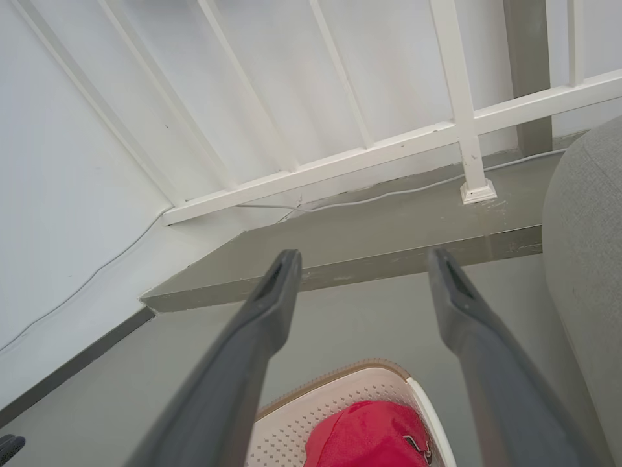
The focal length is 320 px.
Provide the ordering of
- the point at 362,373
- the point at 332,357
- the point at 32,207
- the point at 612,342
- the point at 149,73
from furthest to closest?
the point at 32,207 → the point at 149,73 → the point at 332,357 → the point at 362,373 → the point at 612,342

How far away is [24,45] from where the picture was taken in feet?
2.448

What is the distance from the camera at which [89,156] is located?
0.870 meters

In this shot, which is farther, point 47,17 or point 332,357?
point 47,17

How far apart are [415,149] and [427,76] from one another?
279 millimetres

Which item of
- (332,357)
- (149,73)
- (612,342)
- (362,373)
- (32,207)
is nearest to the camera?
(612,342)

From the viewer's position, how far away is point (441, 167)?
86.6cm

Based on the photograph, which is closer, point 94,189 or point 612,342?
point 612,342

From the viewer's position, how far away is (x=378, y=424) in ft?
1.284

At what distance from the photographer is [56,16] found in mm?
748

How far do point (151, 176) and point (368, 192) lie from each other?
60.3 centimetres

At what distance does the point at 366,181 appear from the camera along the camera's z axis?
98.9cm

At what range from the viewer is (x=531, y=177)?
647 millimetres

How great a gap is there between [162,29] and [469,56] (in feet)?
2.662

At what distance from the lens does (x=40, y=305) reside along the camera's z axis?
3.058ft

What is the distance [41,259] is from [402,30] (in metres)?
1.095

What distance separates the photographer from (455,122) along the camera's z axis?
0.598 meters

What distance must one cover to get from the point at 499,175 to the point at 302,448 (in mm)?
693

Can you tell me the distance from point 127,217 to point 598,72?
4.060ft

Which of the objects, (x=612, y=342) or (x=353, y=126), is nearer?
(x=612, y=342)

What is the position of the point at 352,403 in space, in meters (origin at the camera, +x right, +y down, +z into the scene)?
(0.058, 0.237, 0.436)

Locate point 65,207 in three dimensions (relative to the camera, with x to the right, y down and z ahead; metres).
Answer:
(-0.633, -0.068, 0.885)

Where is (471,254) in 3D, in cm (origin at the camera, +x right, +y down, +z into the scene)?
(32.7, 4.4, 61.2)
